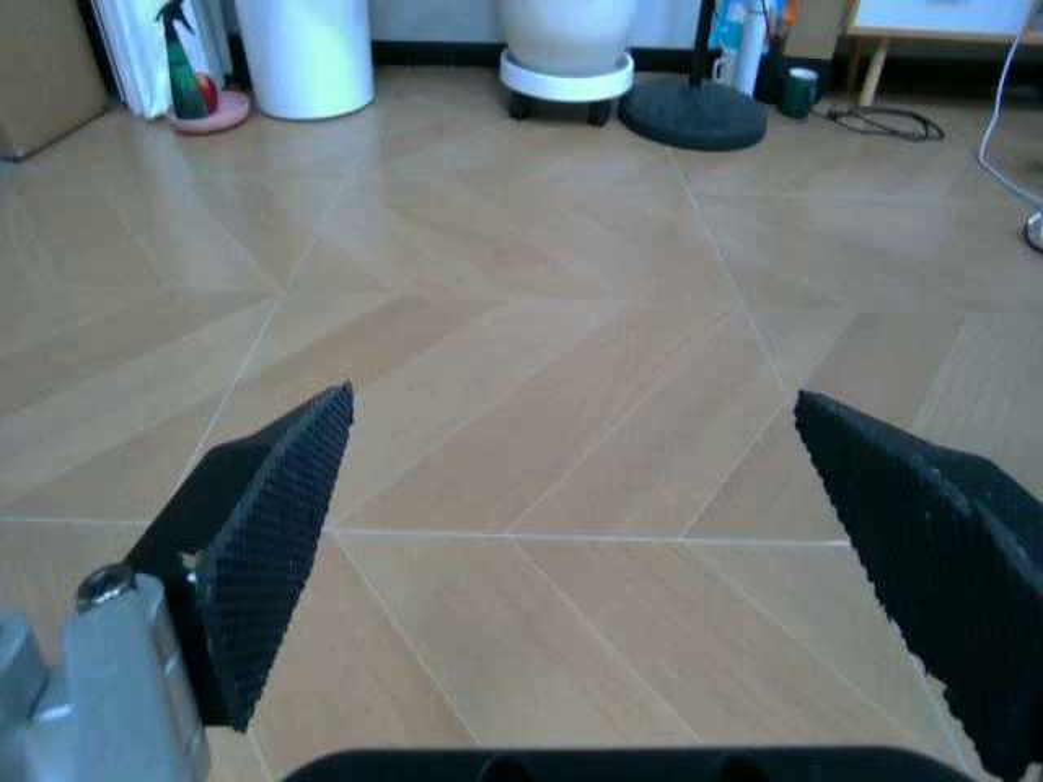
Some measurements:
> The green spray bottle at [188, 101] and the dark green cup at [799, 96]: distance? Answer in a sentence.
The distance from the green spray bottle at [188, 101] to the dark green cup at [799, 96] is 67.4 inches.
